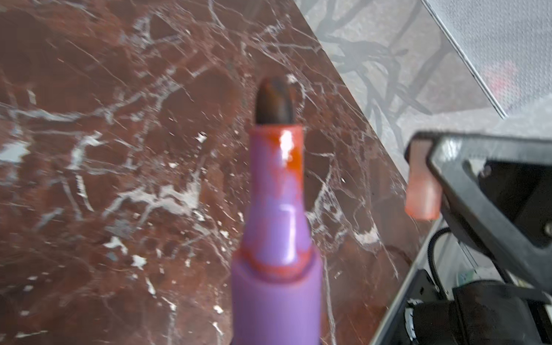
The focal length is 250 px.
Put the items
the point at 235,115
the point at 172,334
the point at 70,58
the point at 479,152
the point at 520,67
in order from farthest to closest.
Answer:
the point at 520,67, the point at 235,115, the point at 70,58, the point at 172,334, the point at 479,152

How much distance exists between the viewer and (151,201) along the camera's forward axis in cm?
23.9

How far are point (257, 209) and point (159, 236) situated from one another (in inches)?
8.41

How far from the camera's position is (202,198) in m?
0.27

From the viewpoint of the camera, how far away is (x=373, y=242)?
1.304 ft

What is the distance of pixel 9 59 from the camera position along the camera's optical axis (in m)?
0.22

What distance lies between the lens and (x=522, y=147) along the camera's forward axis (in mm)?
111

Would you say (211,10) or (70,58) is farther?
(211,10)

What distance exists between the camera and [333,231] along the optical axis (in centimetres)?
35.8

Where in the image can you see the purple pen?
(275, 265)

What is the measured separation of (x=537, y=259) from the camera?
11.1cm

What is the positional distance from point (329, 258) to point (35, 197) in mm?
307

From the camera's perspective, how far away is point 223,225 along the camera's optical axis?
0.27 metres

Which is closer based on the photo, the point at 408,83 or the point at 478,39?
the point at 478,39

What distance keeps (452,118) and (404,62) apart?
15.3cm

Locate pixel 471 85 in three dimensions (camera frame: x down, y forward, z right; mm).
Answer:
(-159, 493, 385)

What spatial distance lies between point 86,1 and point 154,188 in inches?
8.84

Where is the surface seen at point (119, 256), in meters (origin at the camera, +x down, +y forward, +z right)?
(0.065, 0.207, -0.130)
